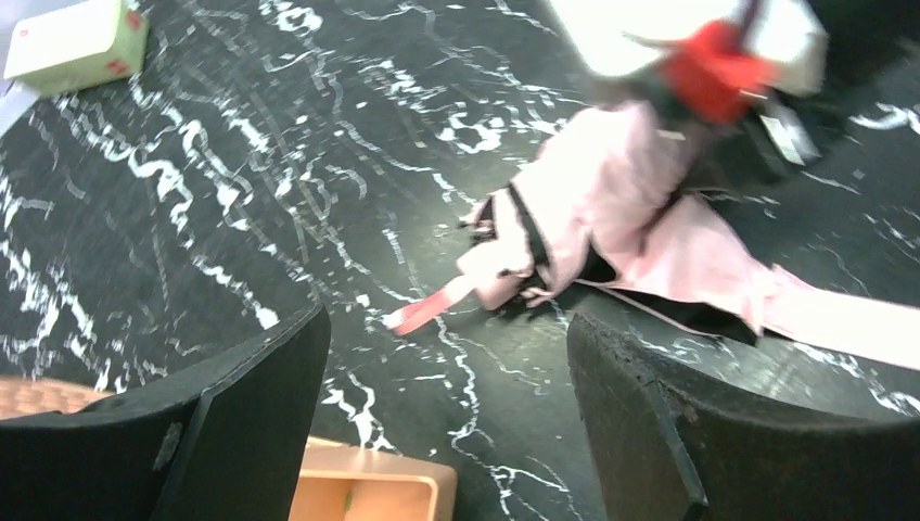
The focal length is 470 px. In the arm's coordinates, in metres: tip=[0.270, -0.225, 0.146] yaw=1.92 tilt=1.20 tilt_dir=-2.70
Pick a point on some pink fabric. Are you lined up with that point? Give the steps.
Pink fabric: at (602, 179)
Spot straight below the gripper: (497, 364)
Error right in the image ≈ 0.060 m
Error up in the image ≈ 0.078 m
Image right, in the arm's axes = (cos(yaw), sin(yaw)) = (cos(1.92), sin(1.92)) = (-0.342, 0.940)
Image up, in the arm's axes = (-sin(yaw), cos(yaw)) = (-0.940, -0.342)
Move = error right · image right + error up · image up = 0.060 · (-0.342, 0.940) + 0.078 · (-0.940, -0.342) = (-0.094, 0.030) m
Goal = tip + move = (0.270, -0.225) + (-0.094, 0.030) = (0.176, -0.195) m
Distance to move = √((-0.094)² + 0.030²) = 0.099 m
Lined up (within 0.02 m)? 0.099 ≥ 0.02, so no
